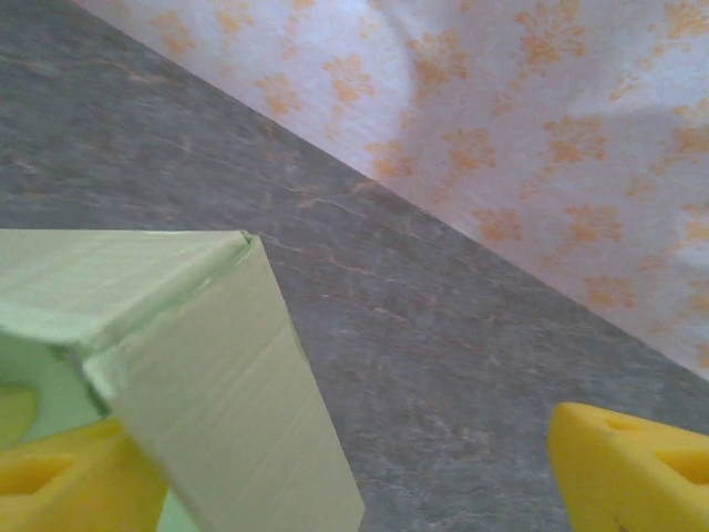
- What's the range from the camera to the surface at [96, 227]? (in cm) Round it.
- I'd estimate 37 cm.
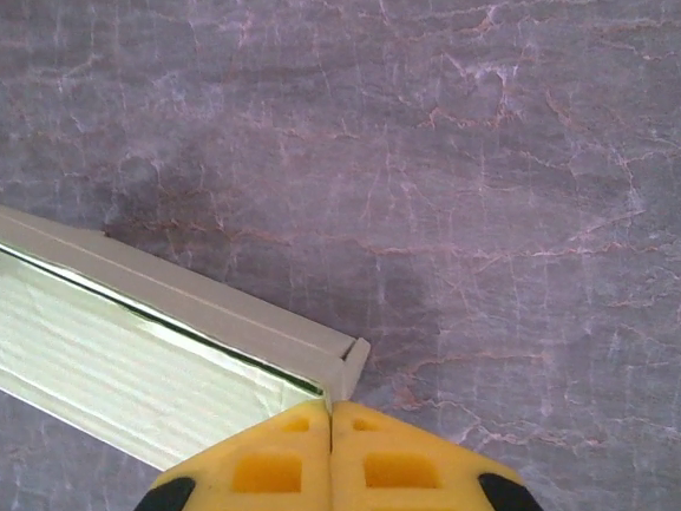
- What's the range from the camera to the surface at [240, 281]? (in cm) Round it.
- I'd estimate 23 cm.
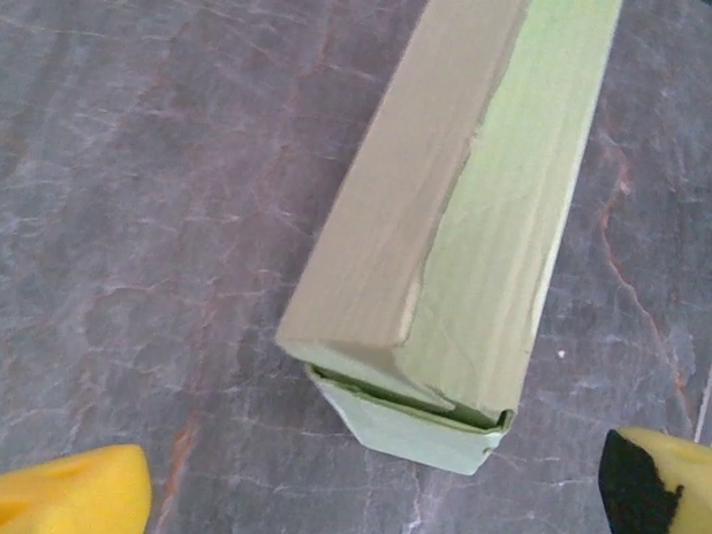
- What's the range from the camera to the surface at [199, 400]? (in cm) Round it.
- I'd estimate 18 cm.
